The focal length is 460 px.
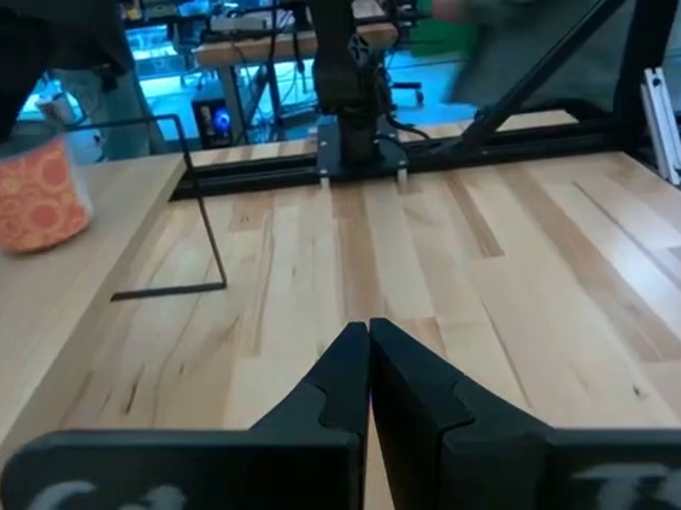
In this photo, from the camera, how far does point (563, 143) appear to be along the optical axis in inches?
25.59

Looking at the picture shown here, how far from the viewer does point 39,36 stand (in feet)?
0.787

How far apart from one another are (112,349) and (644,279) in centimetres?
48.9

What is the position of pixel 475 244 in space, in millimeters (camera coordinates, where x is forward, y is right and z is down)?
(497, 144, -11)

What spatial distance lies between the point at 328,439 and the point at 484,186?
23.91 inches

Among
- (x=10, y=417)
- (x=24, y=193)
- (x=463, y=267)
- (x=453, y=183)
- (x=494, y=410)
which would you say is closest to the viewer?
(x=494, y=410)

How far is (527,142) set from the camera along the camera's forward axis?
662mm

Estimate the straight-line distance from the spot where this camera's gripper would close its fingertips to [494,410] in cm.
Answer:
4.8

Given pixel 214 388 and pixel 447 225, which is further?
pixel 447 225

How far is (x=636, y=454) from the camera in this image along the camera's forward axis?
0.118 ft

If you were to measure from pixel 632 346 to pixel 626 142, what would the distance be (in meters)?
0.394

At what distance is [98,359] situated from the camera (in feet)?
1.312

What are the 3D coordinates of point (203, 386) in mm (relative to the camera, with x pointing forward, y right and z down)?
(364, -110, 106)

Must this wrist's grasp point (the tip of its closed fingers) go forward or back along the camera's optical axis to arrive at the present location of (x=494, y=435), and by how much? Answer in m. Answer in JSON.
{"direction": "back", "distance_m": 0.053}

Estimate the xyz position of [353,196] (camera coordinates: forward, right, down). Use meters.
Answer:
(0.613, 0.017, -0.078)

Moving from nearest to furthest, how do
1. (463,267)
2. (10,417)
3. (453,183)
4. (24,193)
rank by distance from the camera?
(10,417), (24,193), (463,267), (453,183)

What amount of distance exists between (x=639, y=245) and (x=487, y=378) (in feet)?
0.808

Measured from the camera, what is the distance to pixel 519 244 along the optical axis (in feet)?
1.606

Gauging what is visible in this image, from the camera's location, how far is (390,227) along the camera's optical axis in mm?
540

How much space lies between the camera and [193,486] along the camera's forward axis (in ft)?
0.117

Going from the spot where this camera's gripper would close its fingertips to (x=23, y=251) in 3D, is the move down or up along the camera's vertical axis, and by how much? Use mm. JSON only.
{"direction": "up", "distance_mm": 22}

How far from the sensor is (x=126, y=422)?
0.341 metres

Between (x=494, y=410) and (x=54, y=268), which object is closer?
(x=494, y=410)

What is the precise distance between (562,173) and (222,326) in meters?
0.478

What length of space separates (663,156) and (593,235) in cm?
18.6

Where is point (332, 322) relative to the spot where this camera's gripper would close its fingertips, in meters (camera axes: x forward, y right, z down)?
(0.304, -0.013, 0.041)

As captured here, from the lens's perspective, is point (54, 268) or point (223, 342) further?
point (223, 342)
